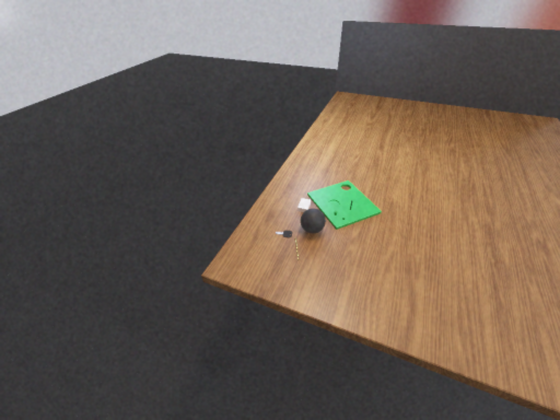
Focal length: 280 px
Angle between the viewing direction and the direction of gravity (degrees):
48
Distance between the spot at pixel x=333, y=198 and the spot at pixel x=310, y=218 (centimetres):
16.7
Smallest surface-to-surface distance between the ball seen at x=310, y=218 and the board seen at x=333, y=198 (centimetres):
3.0
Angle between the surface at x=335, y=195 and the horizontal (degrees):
1
